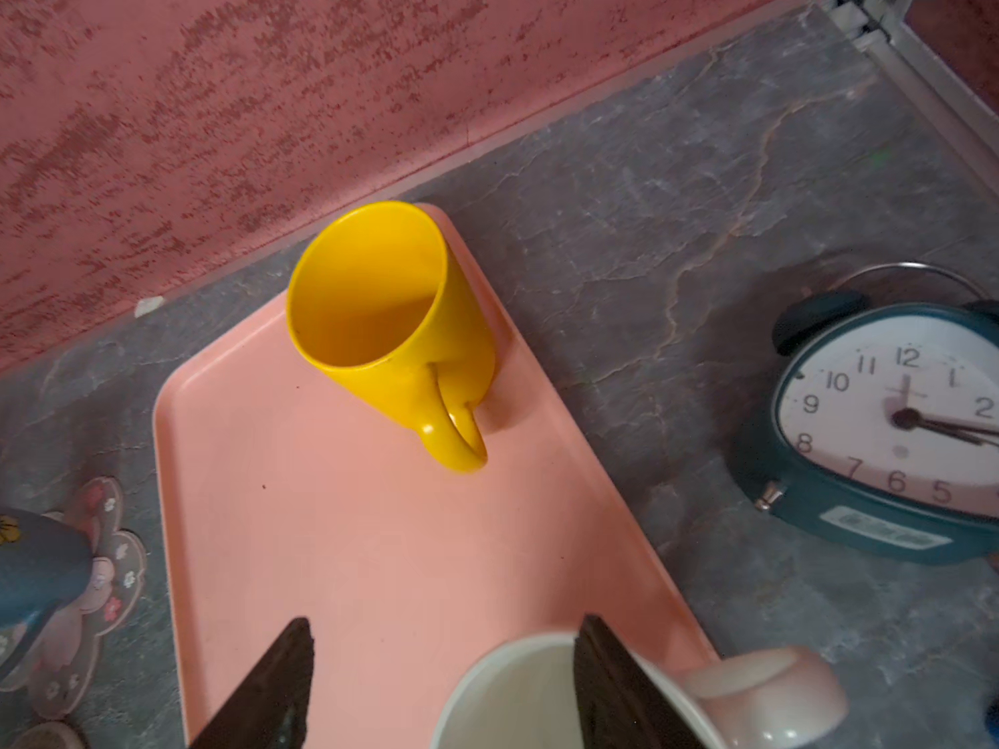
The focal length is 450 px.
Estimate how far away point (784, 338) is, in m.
0.20
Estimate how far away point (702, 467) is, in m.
0.22
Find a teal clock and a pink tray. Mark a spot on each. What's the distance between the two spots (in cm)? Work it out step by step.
Teal clock: at (909, 447), depth ≈ 15.3 cm
Pink tray: at (317, 519), depth ≈ 28.2 cm
Gap across the image ≈ 24.2 cm
Depth gap = 28.2 - 15.3 = 12.9 cm
Straight-line distance = √(gap across the image² + depth gap²) = √(24.2² + 12.9²) = 27.4 cm
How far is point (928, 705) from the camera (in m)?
0.17
